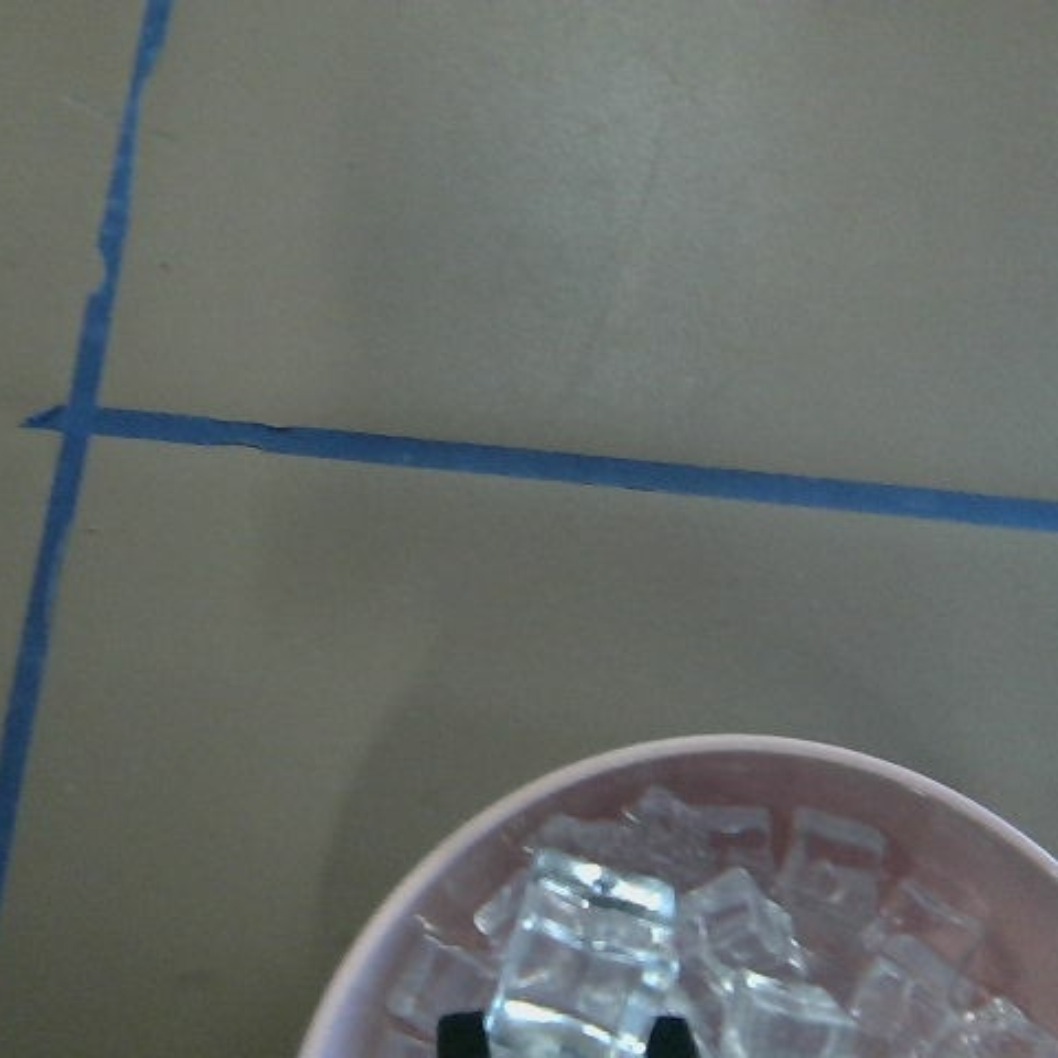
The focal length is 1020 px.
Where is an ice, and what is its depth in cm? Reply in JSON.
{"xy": [589, 959], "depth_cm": 26.2}
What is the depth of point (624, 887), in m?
0.27
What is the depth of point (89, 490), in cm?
34.5
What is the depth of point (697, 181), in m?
0.36
